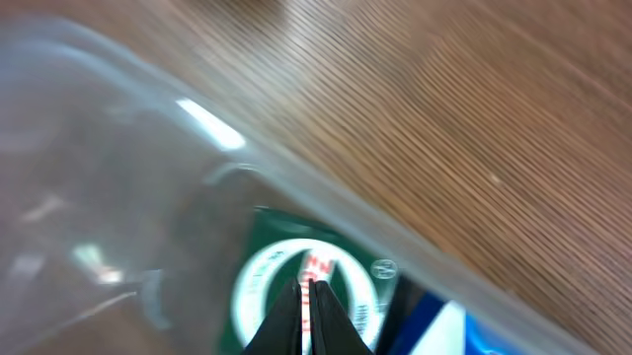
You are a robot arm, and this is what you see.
Say the depth of the spot at (509, 152). (Unit: cm) Return JSON. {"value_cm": 14.6}
Say the depth of the spot at (245, 223). (Unit: cm) Return JSON. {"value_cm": 16.4}
Say the depth of the spot at (516, 18). (Unit: cm) Return JSON. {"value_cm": 14.7}
